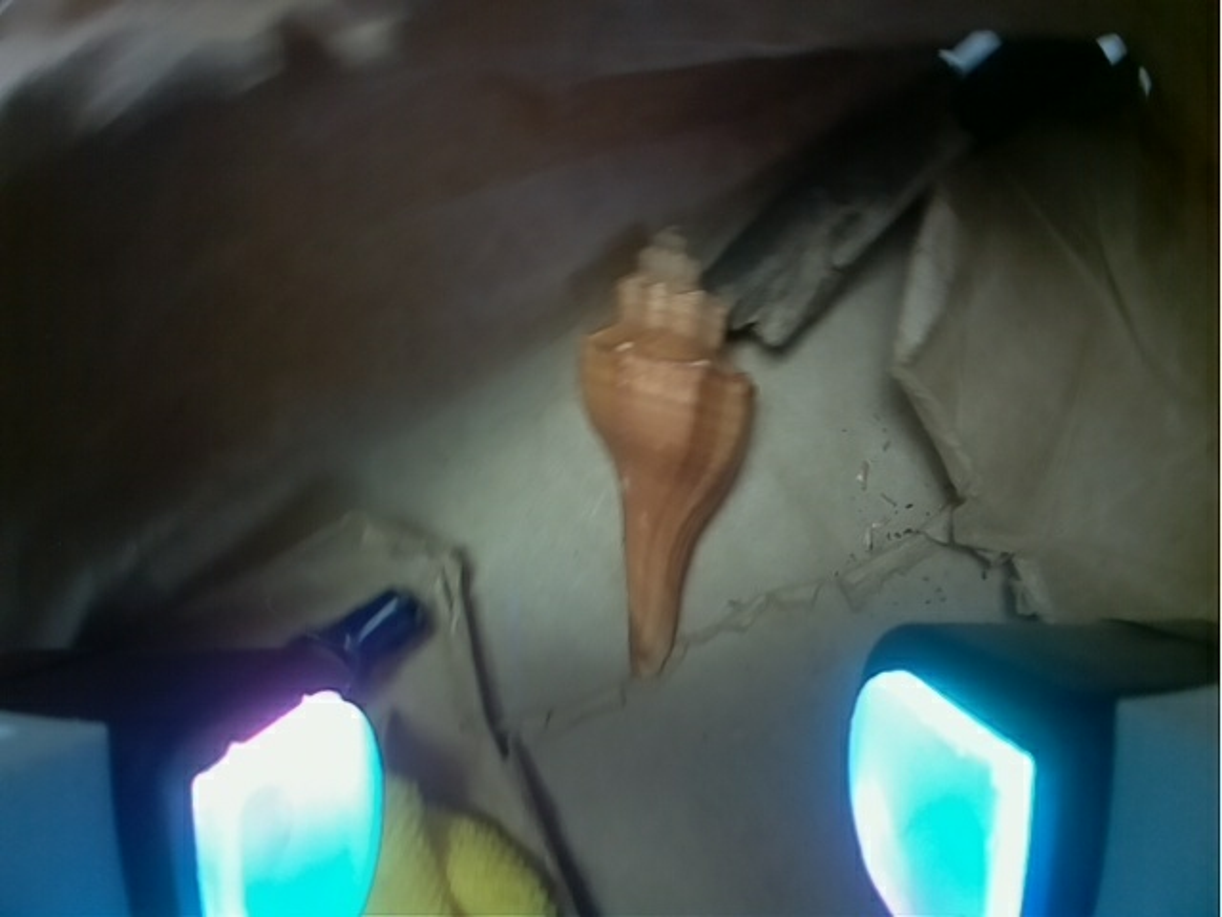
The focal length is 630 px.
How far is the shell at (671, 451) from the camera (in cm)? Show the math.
Physical size ~ 2.6 cm
Edges: (613, 462), (752, 436)
Apparent size = sqrt((752 - 613)**2 + (462 - 436)**2) = 141 px
Depth = focal length * physical size / apparent size = 630 * 2.6 / 141 = 11.6 cm
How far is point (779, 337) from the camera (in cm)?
11.7
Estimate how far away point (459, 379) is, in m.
0.13
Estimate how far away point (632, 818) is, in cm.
11.8
